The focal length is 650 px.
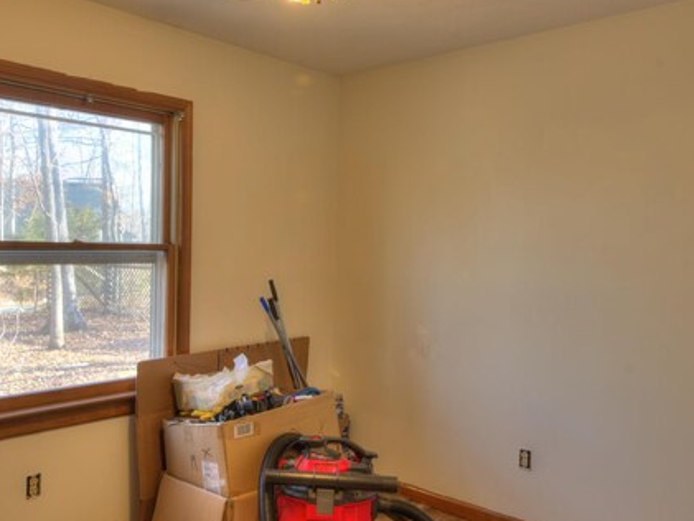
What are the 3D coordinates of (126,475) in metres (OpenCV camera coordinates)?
(-1.05, 1.02, 3.05)

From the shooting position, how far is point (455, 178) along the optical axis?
363 cm

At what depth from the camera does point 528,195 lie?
3366 millimetres

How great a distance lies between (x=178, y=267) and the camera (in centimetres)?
325

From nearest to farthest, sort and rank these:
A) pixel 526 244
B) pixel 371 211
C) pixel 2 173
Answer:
pixel 2 173 → pixel 526 244 → pixel 371 211

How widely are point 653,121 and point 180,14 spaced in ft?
7.23

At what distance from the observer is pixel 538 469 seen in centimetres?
333

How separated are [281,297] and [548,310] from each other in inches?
57.9

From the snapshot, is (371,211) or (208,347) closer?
(208,347)

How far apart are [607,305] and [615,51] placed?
1.17 metres

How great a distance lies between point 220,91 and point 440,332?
5.86ft

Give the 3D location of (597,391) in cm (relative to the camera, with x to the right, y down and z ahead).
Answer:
(116, 61, 314)

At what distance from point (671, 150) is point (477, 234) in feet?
3.26

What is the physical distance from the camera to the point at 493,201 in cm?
349

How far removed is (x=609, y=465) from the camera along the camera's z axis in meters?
3.11

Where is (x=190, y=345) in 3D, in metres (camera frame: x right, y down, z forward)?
(-0.81, 0.44, 3.32)

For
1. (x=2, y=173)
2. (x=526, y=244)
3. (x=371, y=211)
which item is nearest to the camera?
(x=2, y=173)

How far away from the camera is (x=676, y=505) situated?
9.63 feet

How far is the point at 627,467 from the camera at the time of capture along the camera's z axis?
3.06 meters

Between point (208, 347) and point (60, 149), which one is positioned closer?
point (60, 149)

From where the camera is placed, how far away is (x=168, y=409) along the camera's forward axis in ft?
10.2

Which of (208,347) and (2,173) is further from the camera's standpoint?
(208,347)

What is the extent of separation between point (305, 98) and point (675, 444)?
2.64 m
